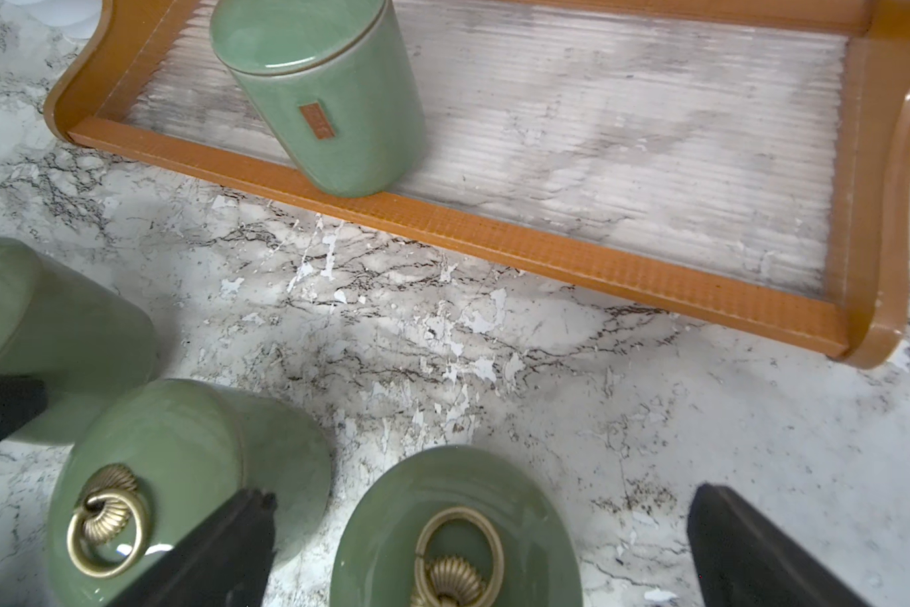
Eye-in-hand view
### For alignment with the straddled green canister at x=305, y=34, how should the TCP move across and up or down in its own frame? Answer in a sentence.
In the tool frame, pointing the fingers straight at the straddled green canister at x=305, y=34 calls for a shift of 7.1 cm to the left and 8.4 cm up.

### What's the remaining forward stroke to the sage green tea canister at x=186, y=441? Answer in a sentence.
The axial distance from the jaws to the sage green tea canister at x=186, y=441 is 4.8 cm.

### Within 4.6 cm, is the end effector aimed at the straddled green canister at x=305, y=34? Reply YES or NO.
NO

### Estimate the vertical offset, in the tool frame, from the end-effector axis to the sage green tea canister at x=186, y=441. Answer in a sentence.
For the arm to point straight at the sage green tea canister at x=186, y=441, its up/down shift in the gripper's own frame is 3.1 cm down.

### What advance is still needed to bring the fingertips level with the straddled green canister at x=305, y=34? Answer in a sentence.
The approach-axis offset between the TCP and the straddled green canister at x=305, y=34 is 13.2 cm.

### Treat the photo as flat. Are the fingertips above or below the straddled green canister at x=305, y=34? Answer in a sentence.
In the photo, the fingertips are below the straddled green canister at x=305, y=34.

